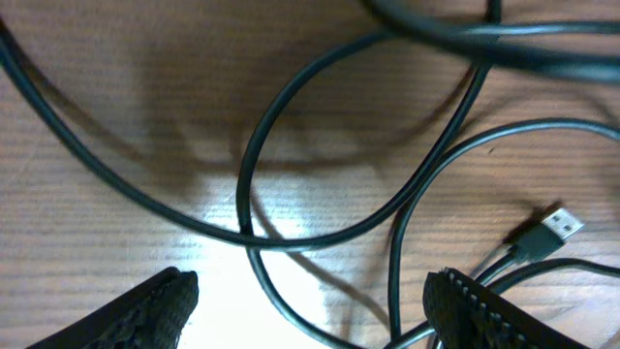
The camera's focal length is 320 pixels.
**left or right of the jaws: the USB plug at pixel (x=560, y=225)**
right

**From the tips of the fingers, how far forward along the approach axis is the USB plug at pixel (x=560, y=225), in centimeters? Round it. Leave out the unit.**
6

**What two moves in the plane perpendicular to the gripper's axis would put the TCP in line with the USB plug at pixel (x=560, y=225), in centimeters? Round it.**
13 right; 2 down

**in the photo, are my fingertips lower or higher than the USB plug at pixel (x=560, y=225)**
lower

